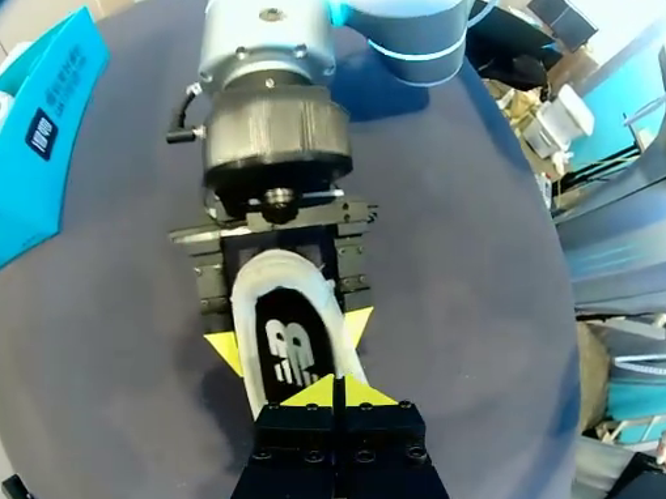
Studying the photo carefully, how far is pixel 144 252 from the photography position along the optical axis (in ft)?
0.721

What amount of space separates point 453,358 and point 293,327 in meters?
0.166

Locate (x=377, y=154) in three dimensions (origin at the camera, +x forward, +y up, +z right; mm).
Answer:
(283, 103, 47)

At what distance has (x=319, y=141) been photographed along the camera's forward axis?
9.9 cm

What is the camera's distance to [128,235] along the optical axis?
220mm

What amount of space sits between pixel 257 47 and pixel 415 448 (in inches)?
7.82

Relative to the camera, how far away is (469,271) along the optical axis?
267mm

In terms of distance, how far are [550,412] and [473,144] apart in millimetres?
386

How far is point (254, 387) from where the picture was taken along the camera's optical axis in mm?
145

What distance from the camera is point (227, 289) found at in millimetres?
162

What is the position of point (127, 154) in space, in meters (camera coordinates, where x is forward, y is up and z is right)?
(0.240, 0.114, -0.236)

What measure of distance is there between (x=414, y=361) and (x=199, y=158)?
0.957ft

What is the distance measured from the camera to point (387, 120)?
0.982ft

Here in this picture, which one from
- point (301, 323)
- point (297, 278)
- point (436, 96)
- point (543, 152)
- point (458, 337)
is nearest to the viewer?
point (297, 278)

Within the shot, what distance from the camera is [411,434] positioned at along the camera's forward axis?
67 millimetres

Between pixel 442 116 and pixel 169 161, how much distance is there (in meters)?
0.336

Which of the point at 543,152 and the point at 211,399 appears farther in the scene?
the point at 543,152

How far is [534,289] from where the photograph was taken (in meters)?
0.278

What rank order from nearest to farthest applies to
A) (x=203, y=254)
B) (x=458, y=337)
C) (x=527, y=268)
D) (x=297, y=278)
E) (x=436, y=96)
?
(x=297, y=278)
(x=203, y=254)
(x=458, y=337)
(x=527, y=268)
(x=436, y=96)

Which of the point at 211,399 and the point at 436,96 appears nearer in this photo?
the point at 211,399

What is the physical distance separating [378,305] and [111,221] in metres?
0.285

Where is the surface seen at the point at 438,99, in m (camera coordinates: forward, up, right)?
(0.327, 0.213, 0.145)

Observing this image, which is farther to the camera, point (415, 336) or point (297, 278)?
point (415, 336)
